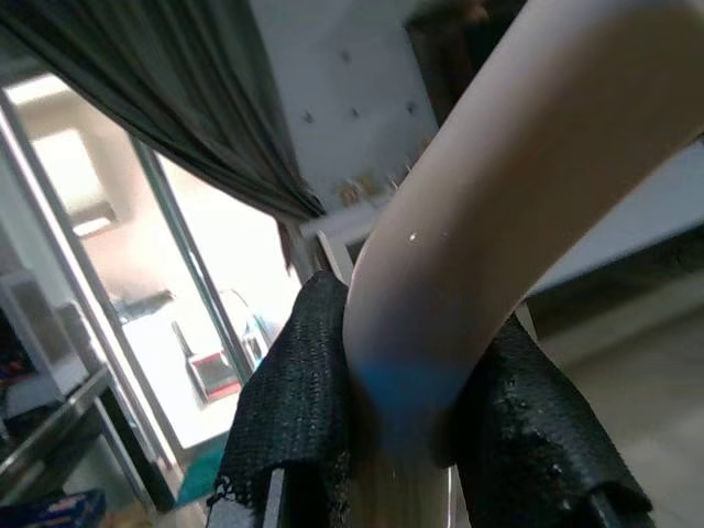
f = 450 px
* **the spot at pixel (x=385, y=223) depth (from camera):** 61 mm.
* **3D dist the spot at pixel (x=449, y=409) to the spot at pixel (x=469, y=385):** 5 mm.
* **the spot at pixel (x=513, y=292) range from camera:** 62 mm.
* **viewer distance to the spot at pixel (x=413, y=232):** 57 mm.
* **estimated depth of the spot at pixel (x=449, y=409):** 65 mm.
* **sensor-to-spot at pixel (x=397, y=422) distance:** 67 mm.
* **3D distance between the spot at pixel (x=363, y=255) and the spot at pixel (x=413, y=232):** 11 mm.
